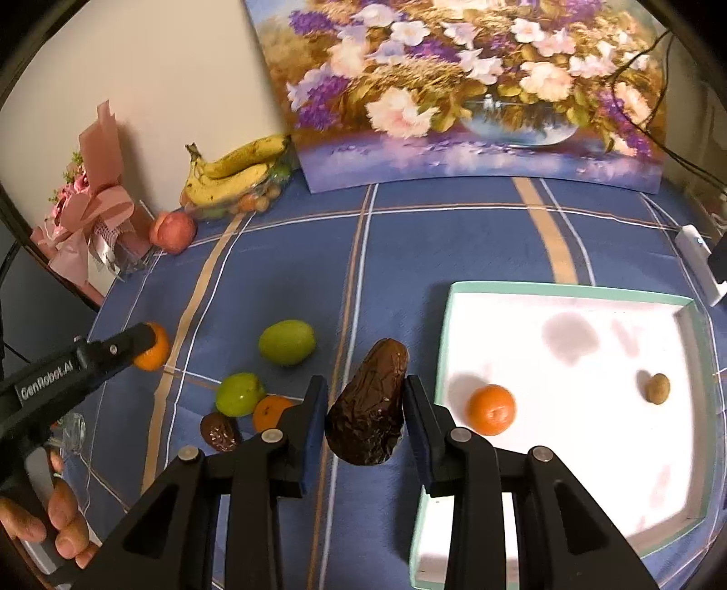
(1) At what distance from the camera does the spot at pixel (407, 204) appear? Answer in inches. Digits only.
Solution: 12.5
(2) What's the depth to the spot at pixel (363, 103)? Answer in inches. Digits only.
Solution: 10.8
(3) Roughly how far is the spot at pixel (346, 210) from the spot at pixel (175, 174) in the actual scene? Answer in inches. Digits only.
Solution: 16.7
(4) Of the two, the spot at pixel (346, 210) and the spot at pixel (469, 221), which is closest to the camera?
Solution: spot at pixel (469, 221)
(5) The spot at pixel (360, 503) or the spot at pixel (492, 229), farther from camera?
Solution: spot at pixel (492, 229)
(6) how far is the spot at pixel (407, 204) from the spot at pixel (363, 103) in real life
Answer in inches. Digits only.
Solution: 5.7
(7) How far off is the spot at pixel (175, 174) from whoever took this picture? Answer in inches. Digits only.
Solution: 17.3
(8) In the actual world, the spot at pixel (469, 221) is how far from the spot at pixel (492, 229)? Answer in inches. Digits only.
Solution: 1.1
